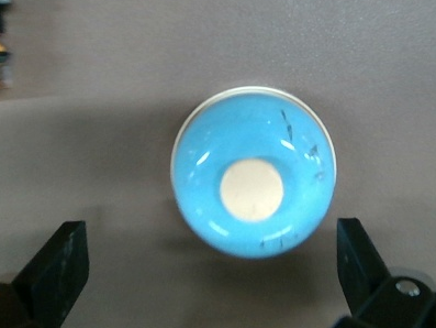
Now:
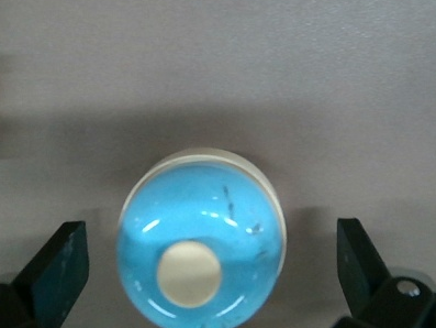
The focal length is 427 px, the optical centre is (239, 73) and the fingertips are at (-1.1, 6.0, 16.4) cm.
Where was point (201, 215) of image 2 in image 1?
[261, 135]
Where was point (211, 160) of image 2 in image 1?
[263, 90]
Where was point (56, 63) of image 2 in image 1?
[104, 2]
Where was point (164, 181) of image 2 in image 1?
[216, 111]
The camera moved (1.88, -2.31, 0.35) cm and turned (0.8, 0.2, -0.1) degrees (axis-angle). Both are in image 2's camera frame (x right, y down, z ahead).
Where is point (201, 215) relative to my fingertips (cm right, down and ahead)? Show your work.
Match in image 1: (261, 135)
Lens distortion: small
Without the rotation = (261, 135) rotated by (-0.8, -0.2, 0.1) degrees = (259, 141)
Disparity in y = 141 − 215 = -74 px
Pixels from centre = 141 − 73 = 68 px
Depth = (focal length × move down − pixels from centre × move ahead) ÷ disparity = (427 × (-2.31) − 68 × 0.35) ÷ (-74) = (-986.37 − 23.8) ÷ (-74) = -1010.17 ÷ (-74) = 13.7 cm
Right of the camera = (x − centre x) × depth ÷ focal length = (201 − 239) × 13.7 ÷ 427 = -1.2 cm
Down from the camera = (y − centre y) × depth ÷ focal length = (215 − 73) × 13.7 ÷ 427 = 4.6 cm
From the fingertips = (right, down, depth) − fingertips = (-1.2, 4.6, 13.7) − (-1.1, 6.0, 16.4) = (-0.1, -1.4, -2.7) cm
If I closed now, would that point be between the fingertips? maybe
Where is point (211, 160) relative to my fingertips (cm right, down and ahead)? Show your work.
Match in image 1: (263, 90)
Lens distortion: small
Without the rotation = (263, 90) rotated by (-0.8, -0.2, 0.1) degrees = (261, 96)
Disparity in y = 96 − 160 = -64 px
Pixels from centre = 96 − 73 = 23 px
Depth = (focal length × move down − pixels from centre × move ahead) ÷ disparity = (427 × (-2.31) − 23 × 0.35) ÷ (-64) = (-986.37 − 8.05) ÷ (-64) = -994.42 ÷ (-64) = 15.5 cm
Right of the camera = (x − centre x) × depth ÷ focal length = (211 − 239) × 15.5 ÷ 427 = -1.0 cm
Down from the camera = (y − centre y) × depth ÷ focal length = (160 − 73) × 15.5 ÷ 427 = 3.2 cm
From the fingertips = (right, down, depth) − fingertips = (-1.0, 3.2, 15.5) − (-1.1, 6.0, 16.4) = (0.1, -2.8, -0.9) cm
If I closed now, would that point be between the fingertips? no
